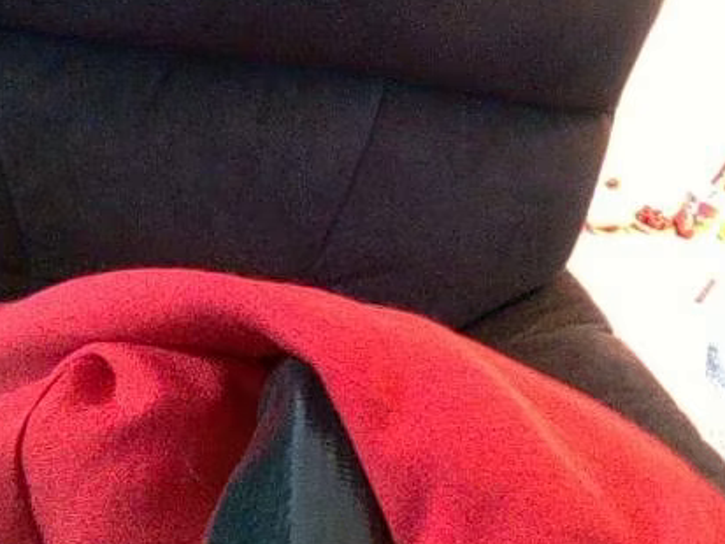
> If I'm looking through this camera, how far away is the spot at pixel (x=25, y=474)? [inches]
3.8 inches
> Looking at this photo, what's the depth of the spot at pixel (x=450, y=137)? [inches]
23.7 inches
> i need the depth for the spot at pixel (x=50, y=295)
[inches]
4.5 inches
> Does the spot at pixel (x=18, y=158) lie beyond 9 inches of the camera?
yes
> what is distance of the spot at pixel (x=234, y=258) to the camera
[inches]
22.1 inches
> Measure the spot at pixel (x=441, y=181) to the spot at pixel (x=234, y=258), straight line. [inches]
7.2 inches
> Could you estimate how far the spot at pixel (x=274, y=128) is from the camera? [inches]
21.5 inches
